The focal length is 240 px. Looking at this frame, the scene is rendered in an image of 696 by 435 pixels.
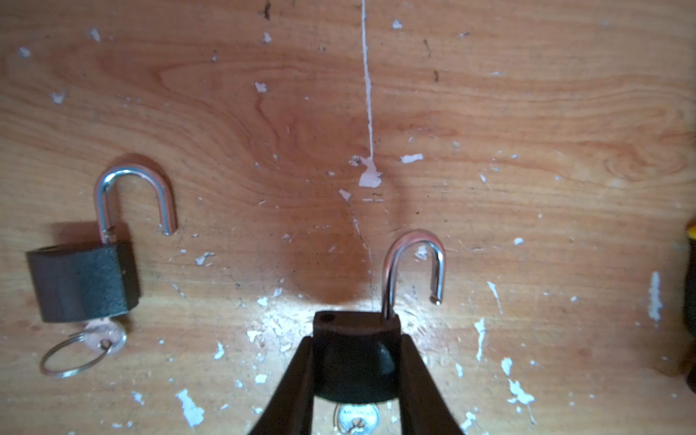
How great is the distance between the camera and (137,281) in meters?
0.11

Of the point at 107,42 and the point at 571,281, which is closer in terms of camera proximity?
the point at 107,42

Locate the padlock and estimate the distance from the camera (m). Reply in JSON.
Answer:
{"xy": [350, 369], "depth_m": 0.084}

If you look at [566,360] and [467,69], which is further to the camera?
[566,360]

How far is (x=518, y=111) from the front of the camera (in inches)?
4.51

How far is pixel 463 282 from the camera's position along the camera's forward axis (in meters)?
0.12

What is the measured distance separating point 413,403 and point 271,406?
1.49 inches

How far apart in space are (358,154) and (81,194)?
11.9 cm

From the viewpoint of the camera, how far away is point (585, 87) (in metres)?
0.12

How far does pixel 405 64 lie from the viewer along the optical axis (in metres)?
0.11

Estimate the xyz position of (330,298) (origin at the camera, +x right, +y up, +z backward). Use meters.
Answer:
(-0.011, -0.041, -0.120)

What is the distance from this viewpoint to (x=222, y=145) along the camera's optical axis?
4.15 inches

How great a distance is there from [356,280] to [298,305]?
3.1cm

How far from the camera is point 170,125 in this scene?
0.10 meters

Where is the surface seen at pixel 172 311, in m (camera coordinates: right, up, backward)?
(-0.085, -0.045, -0.114)

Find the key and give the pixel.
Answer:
[358,416]

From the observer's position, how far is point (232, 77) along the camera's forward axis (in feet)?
0.33

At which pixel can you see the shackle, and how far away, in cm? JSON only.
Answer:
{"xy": [389, 281], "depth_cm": 9.0}

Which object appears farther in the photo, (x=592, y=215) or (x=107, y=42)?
(x=592, y=215)

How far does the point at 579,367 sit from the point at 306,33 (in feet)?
0.71
